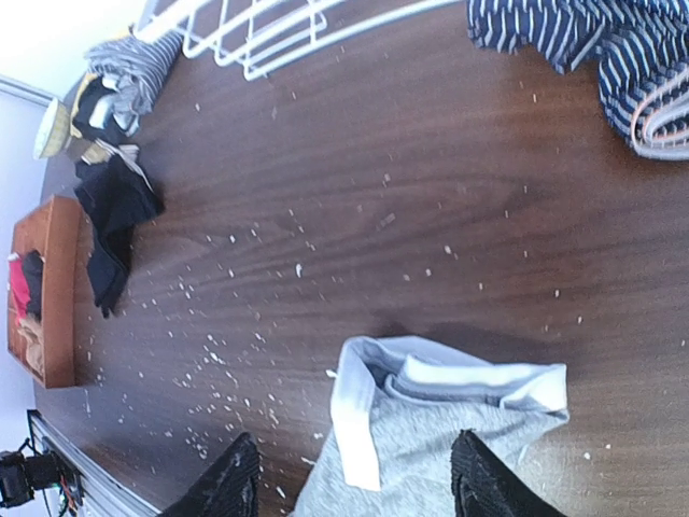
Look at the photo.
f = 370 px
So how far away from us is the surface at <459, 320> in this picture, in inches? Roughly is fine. 7 in
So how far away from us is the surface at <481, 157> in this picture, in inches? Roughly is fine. 7 in
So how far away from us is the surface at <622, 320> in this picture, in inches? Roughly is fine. 6 in
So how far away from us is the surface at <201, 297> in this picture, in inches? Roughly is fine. 11 in
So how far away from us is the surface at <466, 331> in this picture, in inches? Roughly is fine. 7 in
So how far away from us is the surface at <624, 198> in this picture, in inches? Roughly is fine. 6 in
